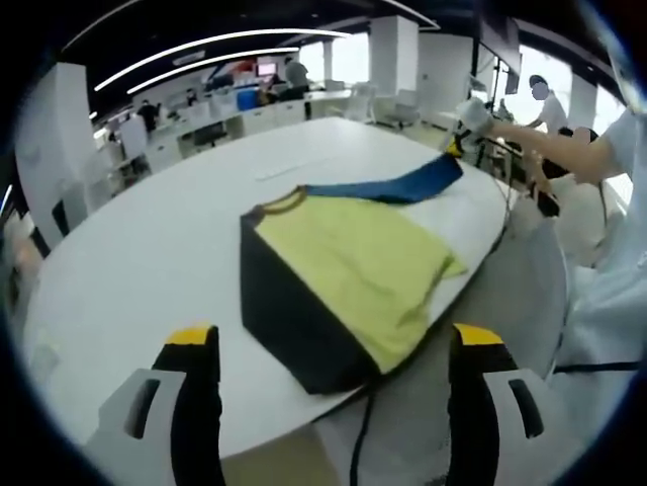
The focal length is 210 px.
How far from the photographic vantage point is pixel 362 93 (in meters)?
2.209

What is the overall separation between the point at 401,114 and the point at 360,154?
10.407 ft

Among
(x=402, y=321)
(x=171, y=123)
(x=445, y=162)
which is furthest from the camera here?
(x=171, y=123)

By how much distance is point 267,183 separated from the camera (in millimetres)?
587

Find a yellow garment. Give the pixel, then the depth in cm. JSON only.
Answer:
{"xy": [354, 259], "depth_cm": 36.1}

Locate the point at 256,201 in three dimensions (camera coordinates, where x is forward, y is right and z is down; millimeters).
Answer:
(517, -193, -90)

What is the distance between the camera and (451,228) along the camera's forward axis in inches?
16.79

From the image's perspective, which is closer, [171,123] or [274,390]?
[274,390]

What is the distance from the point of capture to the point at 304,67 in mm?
3434

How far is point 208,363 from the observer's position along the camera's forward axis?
70mm

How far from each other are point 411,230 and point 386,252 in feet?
0.293

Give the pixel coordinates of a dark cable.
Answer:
[506, 232]

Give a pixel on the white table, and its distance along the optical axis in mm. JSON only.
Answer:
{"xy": [151, 253], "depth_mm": 384}

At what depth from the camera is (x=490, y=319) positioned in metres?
0.259

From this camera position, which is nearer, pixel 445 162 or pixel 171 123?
pixel 445 162

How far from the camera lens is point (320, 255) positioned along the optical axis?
14.60 inches

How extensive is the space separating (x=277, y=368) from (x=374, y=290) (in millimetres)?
180

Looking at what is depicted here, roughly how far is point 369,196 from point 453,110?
4716 mm

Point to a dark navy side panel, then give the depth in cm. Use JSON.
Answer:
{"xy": [288, 324], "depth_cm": 26.8}

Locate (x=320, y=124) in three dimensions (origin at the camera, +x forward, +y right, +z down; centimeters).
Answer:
(112.7, -6.5, -66.0)

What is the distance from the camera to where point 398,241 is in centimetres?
39.3
